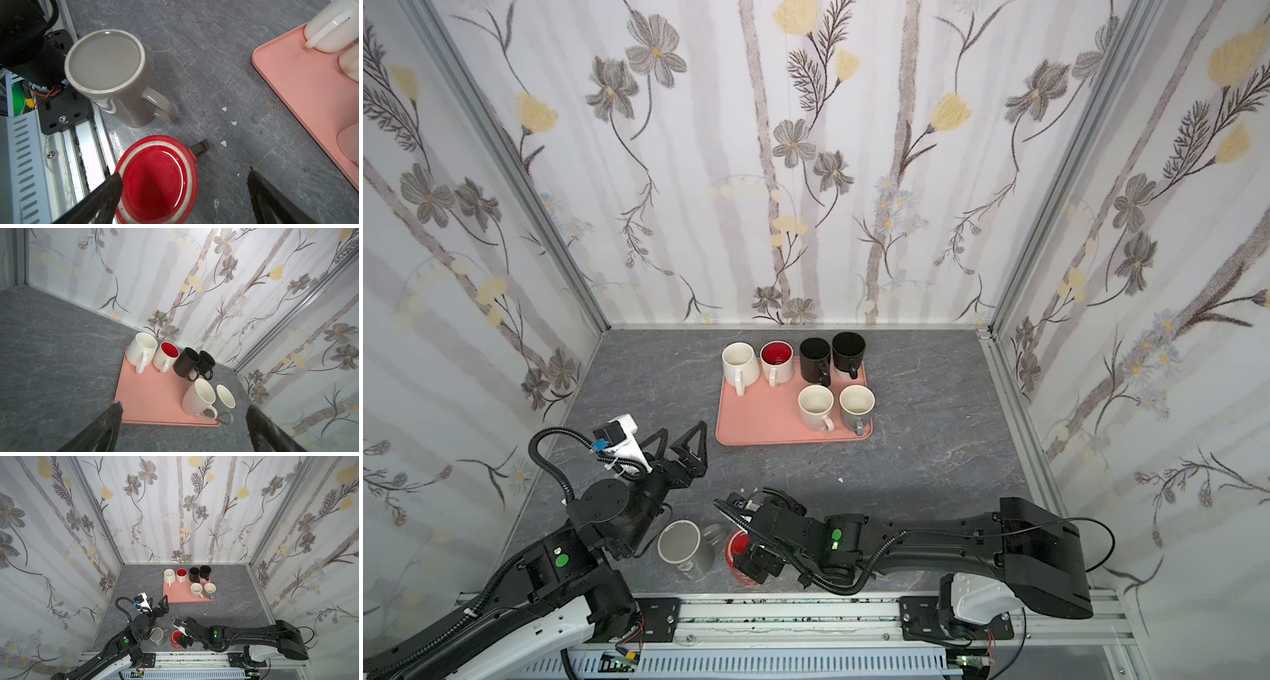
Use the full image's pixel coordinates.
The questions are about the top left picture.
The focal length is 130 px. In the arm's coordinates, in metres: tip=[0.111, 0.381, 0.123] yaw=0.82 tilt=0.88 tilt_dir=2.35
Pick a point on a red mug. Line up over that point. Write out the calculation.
Red mug: at (155, 180)
Going straight down, the gripper lands at: (181, 176)
Gap right in the picture ≈ -0.024 m
Gap up in the picture ≈ -0.002 m
Picture right, in the arm's axes = (cos(yaw), sin(yaw)) = (cos(0.82), sin(0.82)) = (0.682, 0.731)
Picture up, in the arm's axes = (-sin(yaw), cos(yaw)) = (-0.731, 0.682)
Move = gap right × picture right + gap up × picture up = -0.024 × (0.682, 0.731) + (-0.002) × (-0.731, 0.682) = (-0.015, -0.019) m
Target = tip + move = (0.111, 0.381) + (-0.015, -0.019) = (0.096, 0.362) m
Length of the move = √((-0.015)² + (-0.019)²) = 0.024 m
Lined up to begin with (within 0.02 m)? 0.024 ≥ 0.02, so no
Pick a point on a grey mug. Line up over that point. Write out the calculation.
Grey mug: at (108, 64)
Going straight down, the gripper lands at: (181, 176)
Gap right in the picture ≈ -0.073 m
Gap up in the picture ≈ 0.096 m
Picture right, in the arm's axes = (cos(yaw), sin(yaw)) = (cos(0.82), sin(0.82)) = (0.682, 0.731)
Picture up, in the arm's axes = (-sin(yaw), cos(yaw)) = (-0.731, 0.682)
Move = gap right × picture right + gap up × picture up = -0.073 × (0.682, 0.731) + 0.096 × (-0.731, 0.682) = (-0.120, 0.012) m
Target = tip + move = (0.111, 0.381) + (-0.120, 0.012) = (-0.009, 0.393) m
Length of the move = √((-0.120)² + 0.012²) = 0.121 m
Lined up to begin with (within 0.02 m)? 0.121 ≥ 0.02, so no
